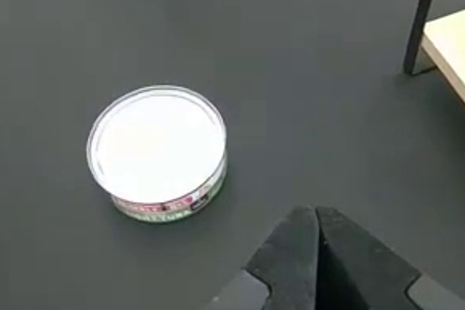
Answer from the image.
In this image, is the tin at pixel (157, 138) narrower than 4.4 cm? no
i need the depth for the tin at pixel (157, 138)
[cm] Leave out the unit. 32.9
